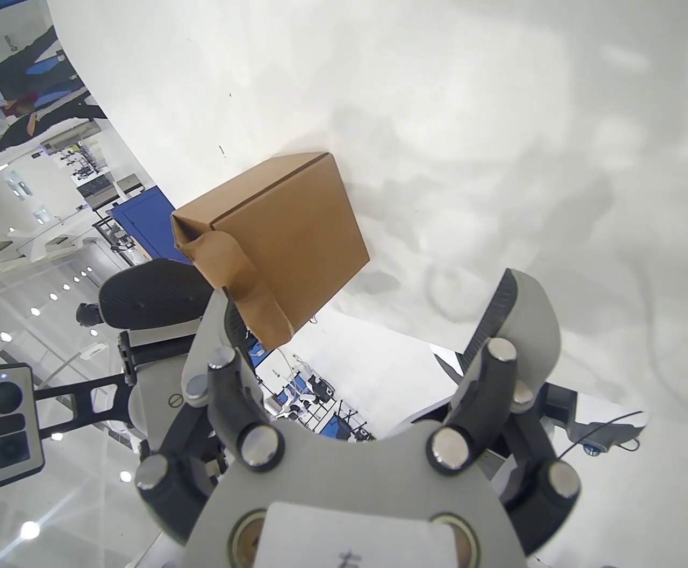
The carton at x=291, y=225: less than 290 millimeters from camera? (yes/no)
yes
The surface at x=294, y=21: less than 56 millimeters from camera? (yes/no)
no
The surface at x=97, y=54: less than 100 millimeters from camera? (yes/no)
no
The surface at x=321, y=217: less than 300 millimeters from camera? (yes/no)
yes
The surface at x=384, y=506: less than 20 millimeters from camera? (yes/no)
no
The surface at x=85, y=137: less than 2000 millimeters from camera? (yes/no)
no
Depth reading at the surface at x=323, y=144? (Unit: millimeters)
148 millimeters
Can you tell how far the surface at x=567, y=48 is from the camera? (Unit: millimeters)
65 millimeters
